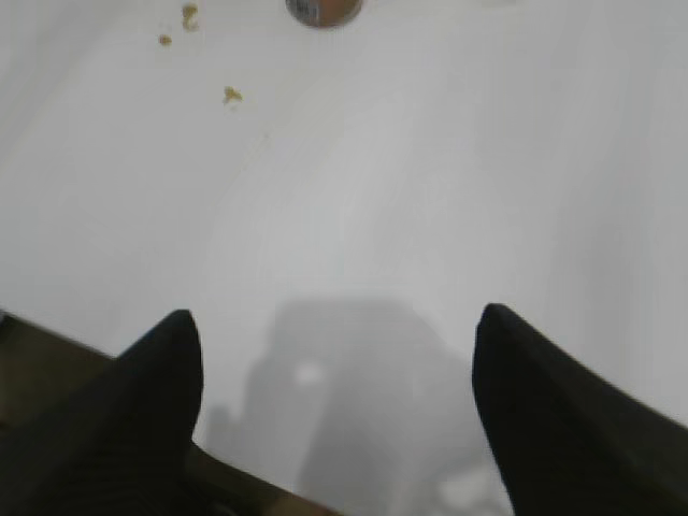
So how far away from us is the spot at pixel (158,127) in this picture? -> It's roughly 0.323 meters from the lens.
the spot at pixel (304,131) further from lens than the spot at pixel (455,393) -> yes
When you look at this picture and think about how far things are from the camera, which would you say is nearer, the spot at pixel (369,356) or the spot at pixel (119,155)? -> The spot at pixel (369,356) is nearer the lens.
